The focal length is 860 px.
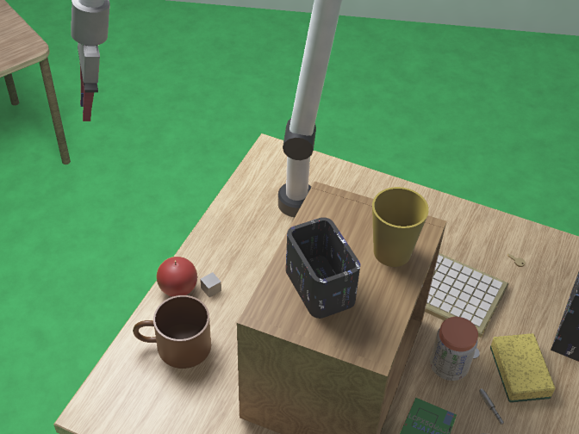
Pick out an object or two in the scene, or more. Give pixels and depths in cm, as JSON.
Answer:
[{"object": "mug", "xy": [179, 325], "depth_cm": 147.3}, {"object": "bin", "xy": [325, 263], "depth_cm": 124.2}, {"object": "block", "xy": [210, 284], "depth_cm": 150.6}]

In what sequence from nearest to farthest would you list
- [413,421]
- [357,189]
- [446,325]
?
[413,421], [446,325], [357,189]

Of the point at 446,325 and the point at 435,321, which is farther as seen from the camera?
the point at 435,321

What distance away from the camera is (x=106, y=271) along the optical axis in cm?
254.6

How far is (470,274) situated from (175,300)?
53.2 cm

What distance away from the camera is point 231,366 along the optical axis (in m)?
1.424

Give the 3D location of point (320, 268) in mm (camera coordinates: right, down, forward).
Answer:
(44, 74, 1236)

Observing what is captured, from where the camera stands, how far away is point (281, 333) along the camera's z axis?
3.807 ft

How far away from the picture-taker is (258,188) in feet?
5.601

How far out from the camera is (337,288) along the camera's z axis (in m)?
1.145

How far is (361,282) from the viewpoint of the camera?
1.225 metres

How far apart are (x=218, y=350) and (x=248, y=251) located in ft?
0.731

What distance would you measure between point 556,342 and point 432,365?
21.5 centimetres

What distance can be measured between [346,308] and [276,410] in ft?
0.724

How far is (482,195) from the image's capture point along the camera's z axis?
280.8 centimetres

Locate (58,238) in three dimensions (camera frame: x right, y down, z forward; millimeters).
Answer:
(-713, 65, 2630)

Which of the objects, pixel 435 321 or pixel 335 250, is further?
pixel 435 321

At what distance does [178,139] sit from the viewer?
116.03 inches
